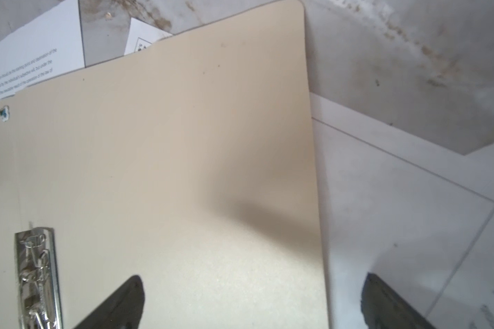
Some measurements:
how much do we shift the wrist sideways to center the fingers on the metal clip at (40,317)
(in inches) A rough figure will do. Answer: 7 in left
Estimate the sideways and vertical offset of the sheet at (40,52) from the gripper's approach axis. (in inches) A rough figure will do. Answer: 7 in left / 3 in up
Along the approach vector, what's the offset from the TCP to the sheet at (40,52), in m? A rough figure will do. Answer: approx. 0.14 m
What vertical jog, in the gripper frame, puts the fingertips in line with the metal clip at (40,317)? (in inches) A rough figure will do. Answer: 4 in down
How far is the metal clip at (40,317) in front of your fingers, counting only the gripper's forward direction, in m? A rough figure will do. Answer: approx. 0.05 m
